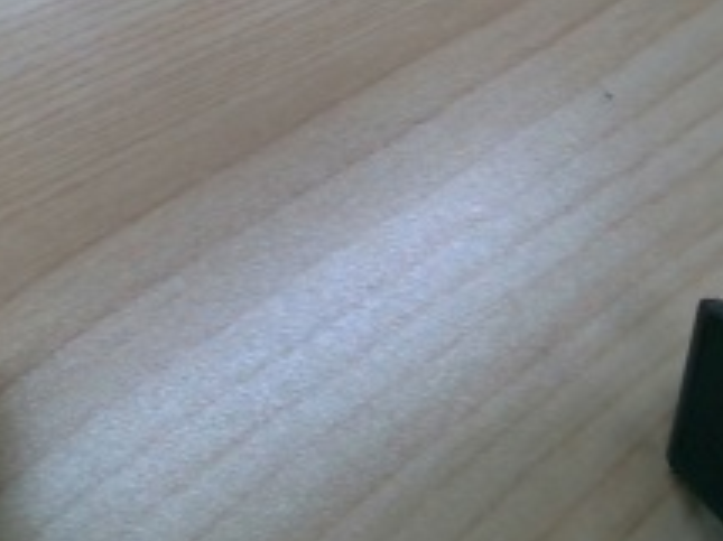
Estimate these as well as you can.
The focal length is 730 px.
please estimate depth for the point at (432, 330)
10.9 cm
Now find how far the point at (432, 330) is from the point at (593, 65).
6.1 cm
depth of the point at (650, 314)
11.5 cm
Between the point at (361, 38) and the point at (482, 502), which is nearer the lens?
The point at (482, 502)
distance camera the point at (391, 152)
12.3 cm
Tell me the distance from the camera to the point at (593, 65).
13.7 cm
